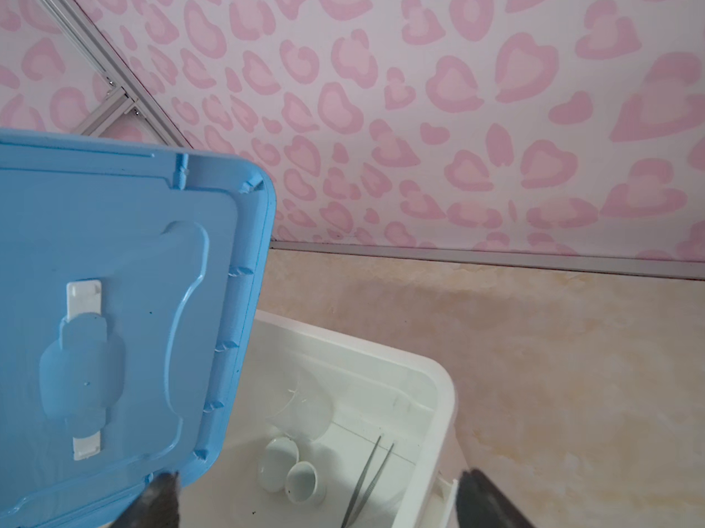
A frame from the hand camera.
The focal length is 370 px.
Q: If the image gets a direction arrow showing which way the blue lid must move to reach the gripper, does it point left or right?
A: right
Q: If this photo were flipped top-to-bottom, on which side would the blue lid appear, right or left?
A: left
